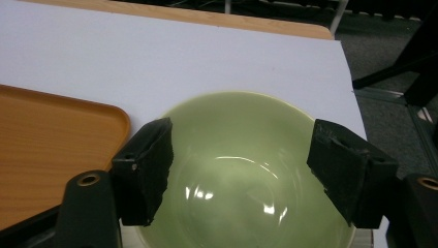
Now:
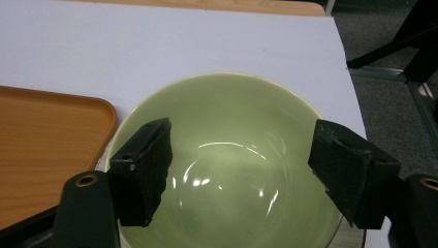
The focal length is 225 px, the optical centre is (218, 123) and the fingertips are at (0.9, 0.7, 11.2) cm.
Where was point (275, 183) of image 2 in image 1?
[284, 200]
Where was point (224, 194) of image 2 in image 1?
[234, 208]
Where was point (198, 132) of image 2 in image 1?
[210, 146]
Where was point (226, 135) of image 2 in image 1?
[236, 150]
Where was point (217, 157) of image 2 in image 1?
[227, 171]
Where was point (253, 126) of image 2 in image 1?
[265, 142]
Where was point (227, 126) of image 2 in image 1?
[240, 141]
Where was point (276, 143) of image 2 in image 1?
[287, 160]
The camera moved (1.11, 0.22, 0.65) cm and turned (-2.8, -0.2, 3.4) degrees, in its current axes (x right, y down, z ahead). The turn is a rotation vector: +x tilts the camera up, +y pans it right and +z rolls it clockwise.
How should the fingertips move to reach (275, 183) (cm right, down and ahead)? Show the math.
Match in image 1: (284, 200)
Lens distortion: small
Without the rotation = (284, 200) rotated by (2.8, 0.2, -3.4) degrees = (288, 184)
Disparity in x = 288 - 275 = 13 px
Pixels from centre = 288 - 218 = 70 px
Depth = (focal length * move right - pixels from centre * move ahead) / disparity = (225 * 1.11 - 70 * 0.65) / 13 = (249.75 - 45.5) / 13 = 204.25 / 13 = 15.7 cm
Right of the camera = (x - centre x) * depth / focal length = (275 - 218) * 15.7 / 225 = 4.0 cm
Down from the camera = (y - centre y) * depth / focal length = (183 - 123) * 15.7 / 225 = 4.2 cm
From the fingertips = (right, down, depth) - fingertips = (4.0, 4.2, 15.7) - (0.9, 0.7, 11.2) = (3.1, 3.5, 4.5) cm
Is that point where the fingertips would close? no
